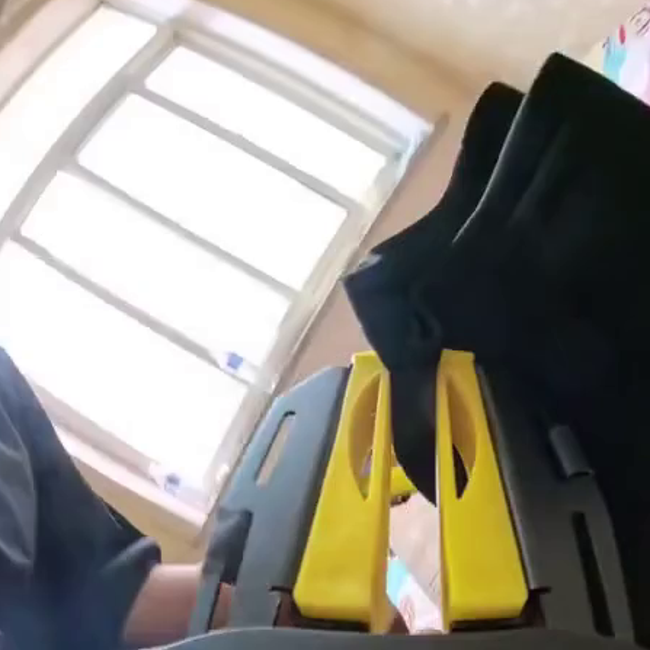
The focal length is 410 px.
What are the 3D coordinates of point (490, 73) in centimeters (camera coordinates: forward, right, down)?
(160.6, 71.0, -119.9)

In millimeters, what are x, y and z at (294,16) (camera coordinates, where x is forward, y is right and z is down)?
(1689, -215, -1481)

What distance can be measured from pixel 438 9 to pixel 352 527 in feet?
6.622

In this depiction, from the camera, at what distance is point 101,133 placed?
1.922 metres

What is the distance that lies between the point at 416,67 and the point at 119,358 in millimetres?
1950

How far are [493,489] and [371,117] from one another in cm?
208.9

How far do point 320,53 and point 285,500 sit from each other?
80.97 inches

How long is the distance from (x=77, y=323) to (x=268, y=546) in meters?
2.134

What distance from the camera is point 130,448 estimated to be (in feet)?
5.969

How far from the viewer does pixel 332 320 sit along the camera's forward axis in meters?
1.638

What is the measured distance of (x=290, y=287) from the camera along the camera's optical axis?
1.838 m

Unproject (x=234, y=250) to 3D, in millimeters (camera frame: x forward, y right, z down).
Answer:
(1872, -420, -341)

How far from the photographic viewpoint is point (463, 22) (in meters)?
1.437

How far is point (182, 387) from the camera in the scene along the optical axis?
1857mm

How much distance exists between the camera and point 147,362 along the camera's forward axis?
184.9 cm

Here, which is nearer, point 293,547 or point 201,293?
point 293,547

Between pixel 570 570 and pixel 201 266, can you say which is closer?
pixel 570 570

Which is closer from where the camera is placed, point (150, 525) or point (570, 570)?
point (570, 570)

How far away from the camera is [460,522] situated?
0.066 meters

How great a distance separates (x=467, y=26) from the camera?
1.447 meters

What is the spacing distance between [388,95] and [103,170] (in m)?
1.434
